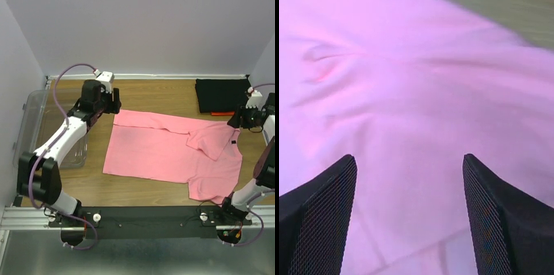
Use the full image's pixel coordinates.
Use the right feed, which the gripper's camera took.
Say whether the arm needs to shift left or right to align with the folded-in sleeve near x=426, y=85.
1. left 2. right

2

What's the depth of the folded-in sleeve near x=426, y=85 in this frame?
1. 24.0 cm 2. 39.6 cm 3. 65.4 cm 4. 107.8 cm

1

